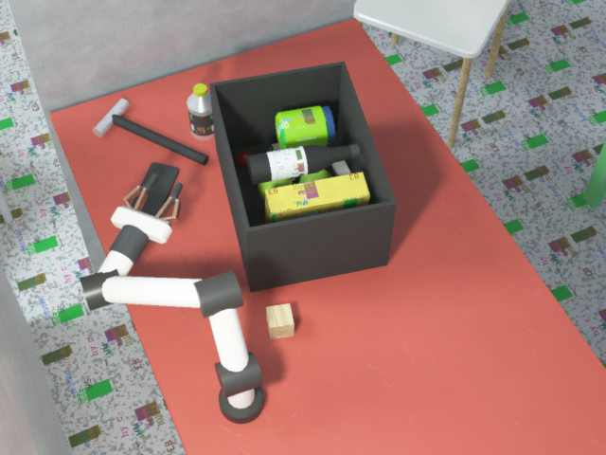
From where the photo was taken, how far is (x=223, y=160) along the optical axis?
6.639 feet

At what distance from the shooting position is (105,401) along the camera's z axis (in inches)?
107.89

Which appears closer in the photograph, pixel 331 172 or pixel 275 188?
pixel 275 188

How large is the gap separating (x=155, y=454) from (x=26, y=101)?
1456 mm

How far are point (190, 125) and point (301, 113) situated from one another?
0.990ft

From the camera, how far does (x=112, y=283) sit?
1.759 metres

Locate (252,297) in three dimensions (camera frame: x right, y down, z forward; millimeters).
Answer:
(-106, 145, 1975)

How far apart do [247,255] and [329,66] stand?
47.9cm

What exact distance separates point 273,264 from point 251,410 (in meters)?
0.302

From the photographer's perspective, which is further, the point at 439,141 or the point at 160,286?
the point at 439,141

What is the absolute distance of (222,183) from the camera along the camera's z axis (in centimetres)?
214.9

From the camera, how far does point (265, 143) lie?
2215 millimetres

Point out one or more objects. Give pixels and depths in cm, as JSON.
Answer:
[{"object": "cube", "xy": [279, 321], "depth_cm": 188.6}]

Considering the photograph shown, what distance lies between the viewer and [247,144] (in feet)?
7.231

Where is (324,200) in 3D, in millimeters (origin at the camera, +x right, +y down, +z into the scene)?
(43, -55, 1921)

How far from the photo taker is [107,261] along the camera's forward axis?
180.1 centimetres

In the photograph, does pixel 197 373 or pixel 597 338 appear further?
pixel 597 338

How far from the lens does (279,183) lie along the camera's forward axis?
2.002 m
